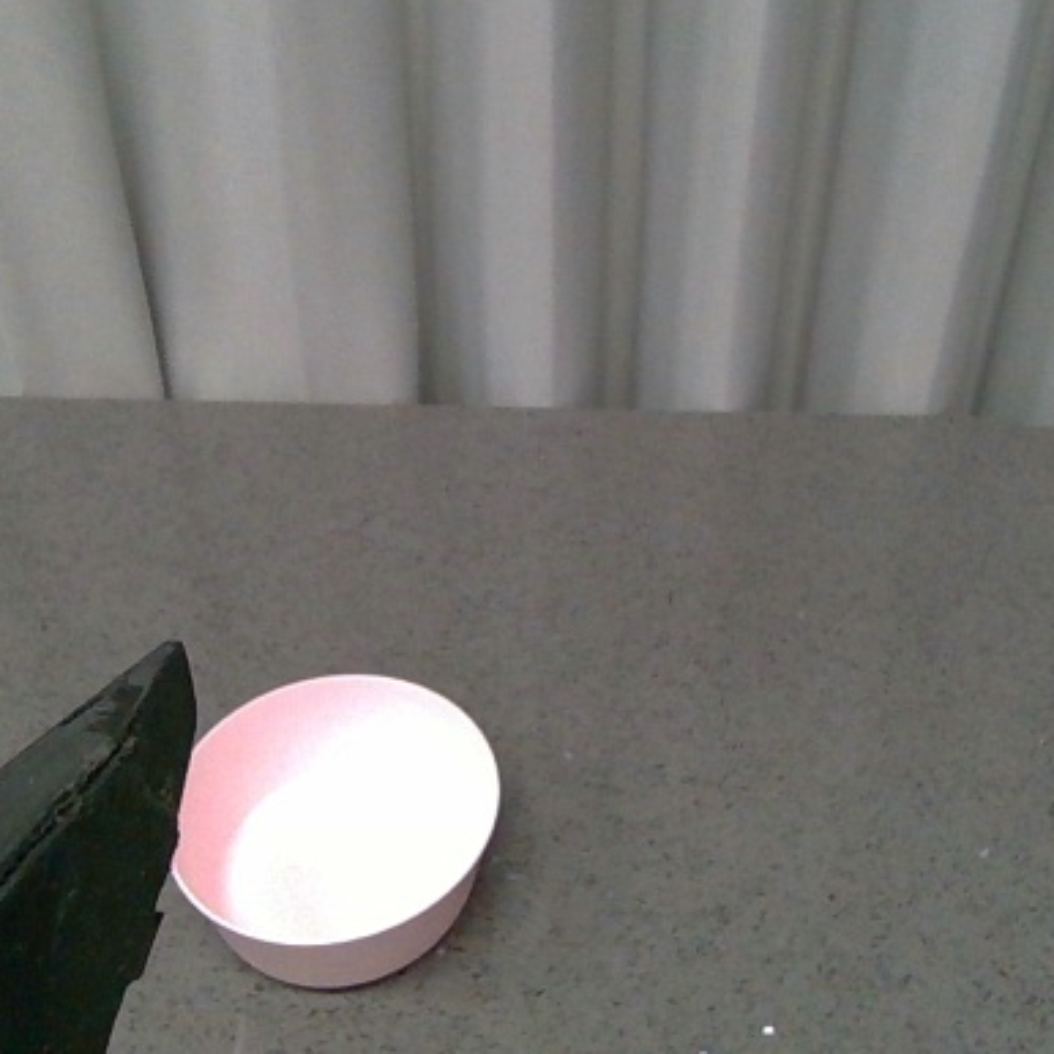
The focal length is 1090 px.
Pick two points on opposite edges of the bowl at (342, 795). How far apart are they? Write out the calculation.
Real size ~ 11.6 cm
Edges: (294, 984), (372, 674)
Apparent size = sqrt((372 - 294)**2 + (984 - 674)**2) = 320 px
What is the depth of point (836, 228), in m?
0.709
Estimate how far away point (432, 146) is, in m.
0.671
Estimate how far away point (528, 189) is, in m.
0.664
